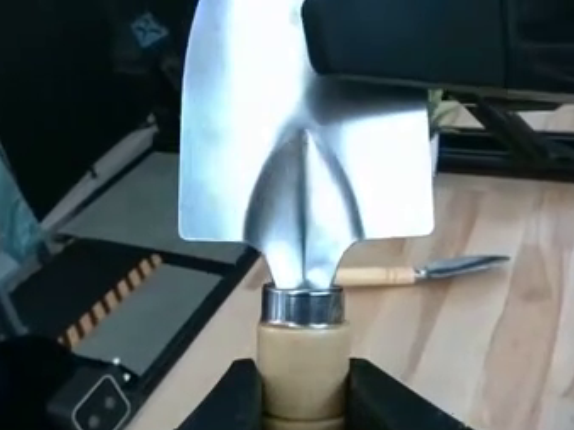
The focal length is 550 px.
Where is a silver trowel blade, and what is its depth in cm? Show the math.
Position in the image: (304, 153)
Edges: (182, 141), (428, 141)
Apparent span = 428 - 182 = 246 px
Actual span: about 4.5 cm
Distance from the camera = focal length * actual span / apparent span = 550 * 4.5 / 246 = 10.1 cm
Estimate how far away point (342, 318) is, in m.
0.10
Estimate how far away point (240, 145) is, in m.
0.10
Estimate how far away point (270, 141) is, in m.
0.10
